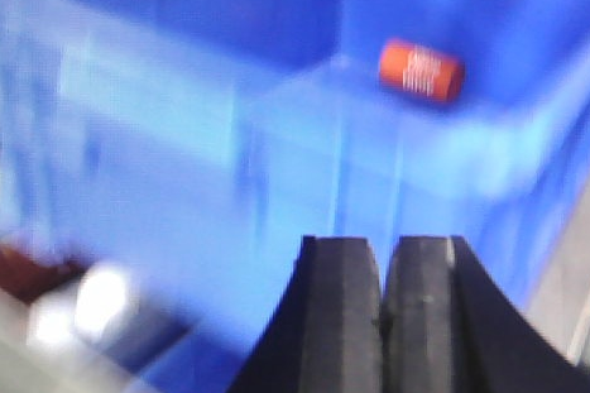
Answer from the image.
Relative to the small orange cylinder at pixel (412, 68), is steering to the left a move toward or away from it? away from
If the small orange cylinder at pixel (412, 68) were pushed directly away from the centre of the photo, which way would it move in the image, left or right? right
